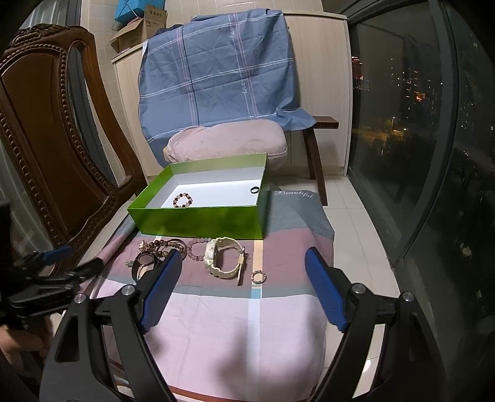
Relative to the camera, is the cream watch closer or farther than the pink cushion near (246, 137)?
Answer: closer
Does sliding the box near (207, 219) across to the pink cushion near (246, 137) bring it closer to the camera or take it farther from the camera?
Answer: farther
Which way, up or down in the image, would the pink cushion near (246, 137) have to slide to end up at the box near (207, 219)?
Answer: down
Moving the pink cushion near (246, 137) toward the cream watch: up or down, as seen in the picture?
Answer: down
